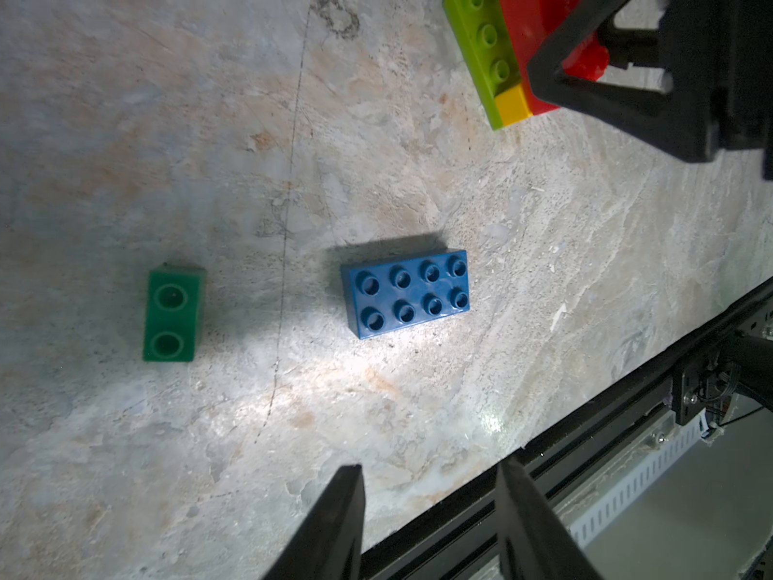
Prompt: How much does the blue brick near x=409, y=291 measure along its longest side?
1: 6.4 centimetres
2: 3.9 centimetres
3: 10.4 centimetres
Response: 1

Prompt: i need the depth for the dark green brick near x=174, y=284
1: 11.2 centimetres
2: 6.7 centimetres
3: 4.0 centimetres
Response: 1

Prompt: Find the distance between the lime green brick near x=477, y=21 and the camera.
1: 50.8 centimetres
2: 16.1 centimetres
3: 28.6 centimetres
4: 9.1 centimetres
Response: 2

